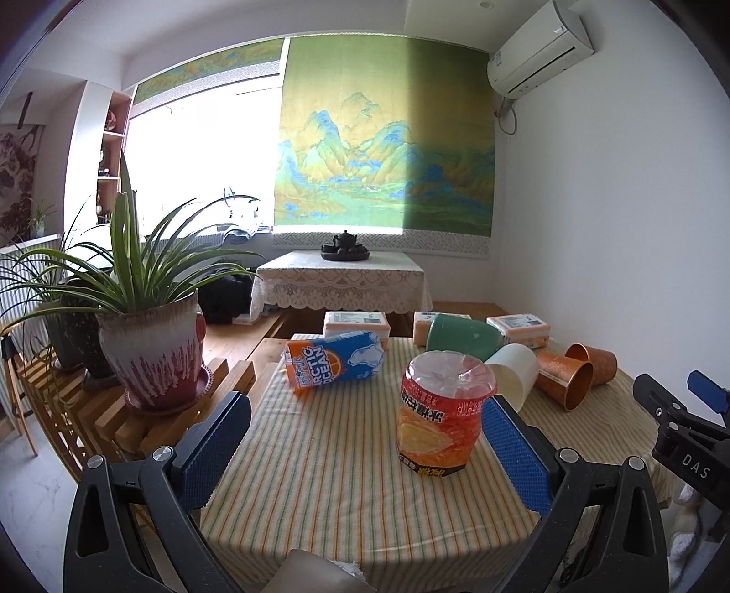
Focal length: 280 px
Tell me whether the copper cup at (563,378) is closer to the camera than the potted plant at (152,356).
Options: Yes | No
No
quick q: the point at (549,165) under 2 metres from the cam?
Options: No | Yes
Yes
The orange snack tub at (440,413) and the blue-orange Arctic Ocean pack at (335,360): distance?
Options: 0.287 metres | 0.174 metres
0.174 metres
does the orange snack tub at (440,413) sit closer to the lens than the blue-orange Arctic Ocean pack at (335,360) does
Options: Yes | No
Yes
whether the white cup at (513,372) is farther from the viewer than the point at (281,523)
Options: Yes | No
Yes
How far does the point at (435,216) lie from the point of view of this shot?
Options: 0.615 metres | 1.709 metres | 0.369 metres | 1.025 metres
1.709 metres
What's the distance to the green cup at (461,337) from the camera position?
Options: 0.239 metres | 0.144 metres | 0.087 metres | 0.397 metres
0.397 metres
